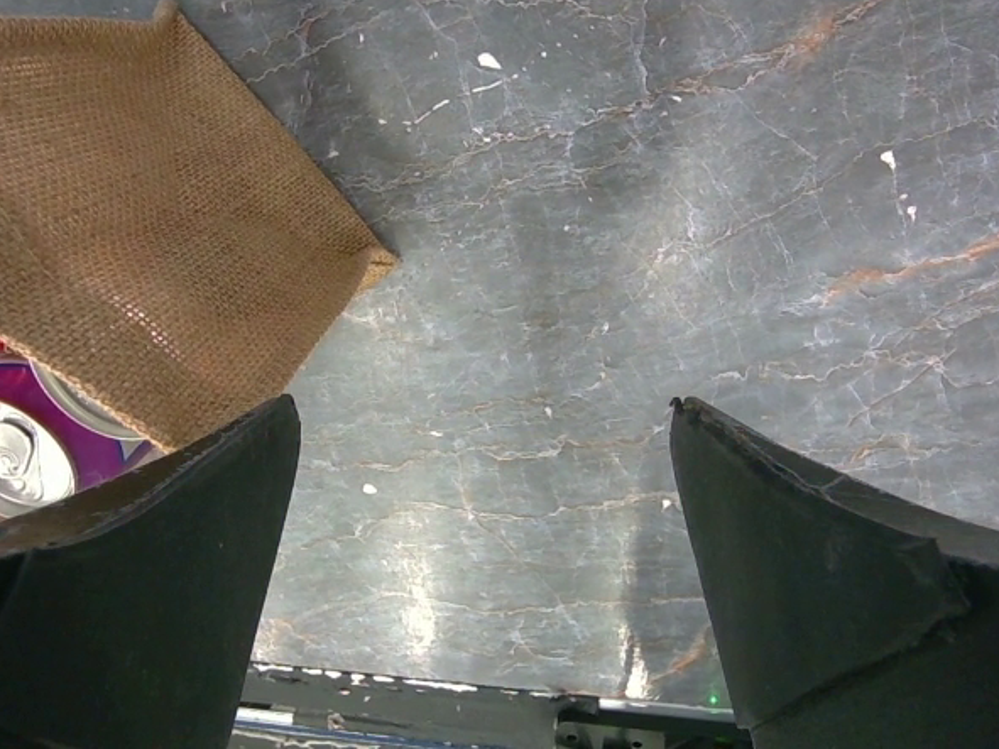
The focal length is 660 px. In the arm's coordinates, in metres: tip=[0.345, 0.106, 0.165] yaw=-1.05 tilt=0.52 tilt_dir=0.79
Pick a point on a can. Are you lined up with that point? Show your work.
Can: pixel (22, 457)
Spot straight below the gripper: (536, 251)
Error right in the picture ≈ -0.170 m
Error up in the picture ≈ -0.051 m
Picture right, in the arm's axes = (cos(yaw), sin(yaw)) = (cos(-1.05), sin(-1.05)) = (0.498, -0.867)
Picture up, in the arm's axes = (-sin(yaw), cos(yaw)) = (0.867, 0.498)
Move = error right × picture right + error up × picture up = -0.170 × (0.498, -0.867) + (-0.051) × (0.867, 0.498) = (-0.129, 0.122) m
New position = tip + move = (0.345, 0.106) + (-0.129, 0.122) = (0.216, 0.228) m
Length of the move = √((-0.129)² + 0.122²) = 0.178 m
Lined up (within 0.02 m)? 0.178 ≥ 0.02, so no
